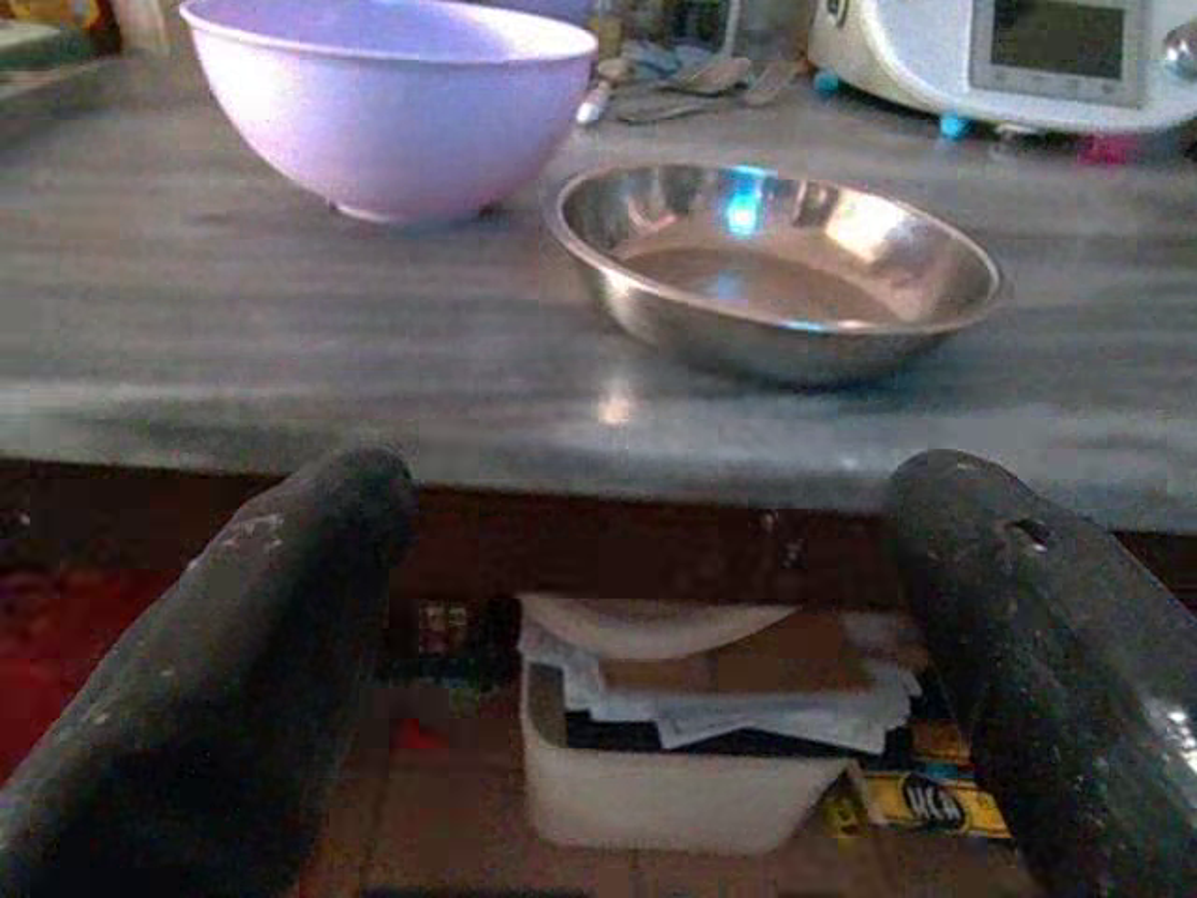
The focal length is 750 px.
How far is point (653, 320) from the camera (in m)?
0.20
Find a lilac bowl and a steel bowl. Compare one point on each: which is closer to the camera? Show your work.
Lilac bowl: pixel (414, 111), depth ≈ 22.0 cm
Steel bowl: pixel (799, 281), depth ≈ 25.9 cm
Comparison: 22.0 < 25.9
Closer: lilac bowl
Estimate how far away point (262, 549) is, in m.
0.07
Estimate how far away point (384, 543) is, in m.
0.09
